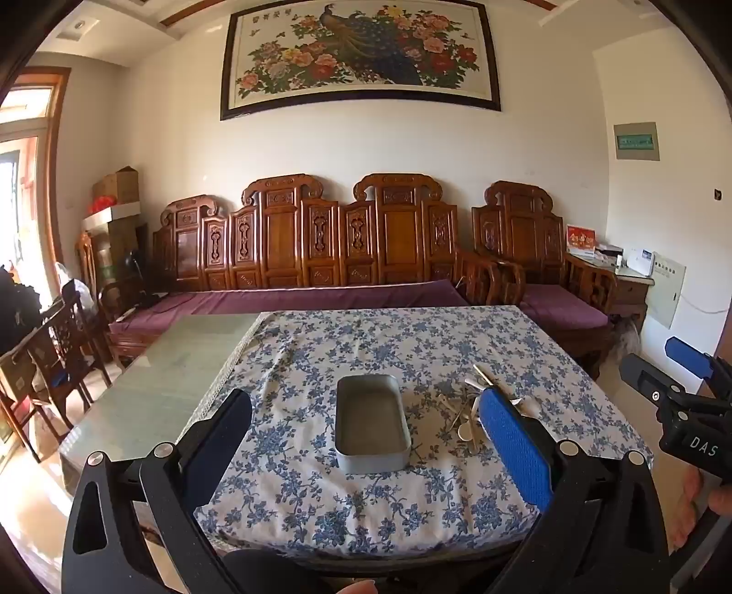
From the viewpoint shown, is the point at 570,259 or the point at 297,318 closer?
the point at 297,318

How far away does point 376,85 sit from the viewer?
1308mm

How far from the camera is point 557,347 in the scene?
728 mm

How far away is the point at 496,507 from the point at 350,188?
1.67 metres

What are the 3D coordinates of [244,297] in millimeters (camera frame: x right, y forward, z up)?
(-702, 1520, 80)

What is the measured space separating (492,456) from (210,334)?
910 mm

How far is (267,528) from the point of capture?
0.997ft

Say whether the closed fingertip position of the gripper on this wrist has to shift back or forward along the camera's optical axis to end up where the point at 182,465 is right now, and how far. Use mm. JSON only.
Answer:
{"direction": "back", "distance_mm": 70}

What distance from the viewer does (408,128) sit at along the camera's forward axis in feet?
4.71

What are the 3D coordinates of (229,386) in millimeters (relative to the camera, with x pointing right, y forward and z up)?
(-336, 620, -187)

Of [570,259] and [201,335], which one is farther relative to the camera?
[570,259]

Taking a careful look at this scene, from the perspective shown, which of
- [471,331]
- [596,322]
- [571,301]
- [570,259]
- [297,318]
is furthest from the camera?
[570,259]

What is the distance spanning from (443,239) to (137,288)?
203.0 cm

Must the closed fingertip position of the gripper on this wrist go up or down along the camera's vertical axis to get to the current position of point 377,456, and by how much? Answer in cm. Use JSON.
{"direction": "down", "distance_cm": 18.8}

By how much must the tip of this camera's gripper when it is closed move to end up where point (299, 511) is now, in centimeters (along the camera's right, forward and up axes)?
(-10.0, 20.9, -27.0)

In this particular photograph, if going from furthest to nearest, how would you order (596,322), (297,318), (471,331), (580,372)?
(596,322), (297,318), (471,331), (580,372)

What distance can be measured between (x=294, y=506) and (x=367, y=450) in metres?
0.17

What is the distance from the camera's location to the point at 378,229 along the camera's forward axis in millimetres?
1596

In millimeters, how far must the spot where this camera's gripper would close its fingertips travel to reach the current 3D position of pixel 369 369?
572

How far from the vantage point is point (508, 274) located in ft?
3.91

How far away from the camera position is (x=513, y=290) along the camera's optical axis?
115.1 cm

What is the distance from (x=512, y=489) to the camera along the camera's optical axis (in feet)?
1.14

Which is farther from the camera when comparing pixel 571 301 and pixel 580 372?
pixel 571 301

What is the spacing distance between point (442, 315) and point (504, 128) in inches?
56.30

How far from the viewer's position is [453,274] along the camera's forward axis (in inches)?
63.69

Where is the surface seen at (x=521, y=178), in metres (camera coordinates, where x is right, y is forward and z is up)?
(1.029, 1.506, 0.875)

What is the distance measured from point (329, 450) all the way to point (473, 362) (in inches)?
17.27
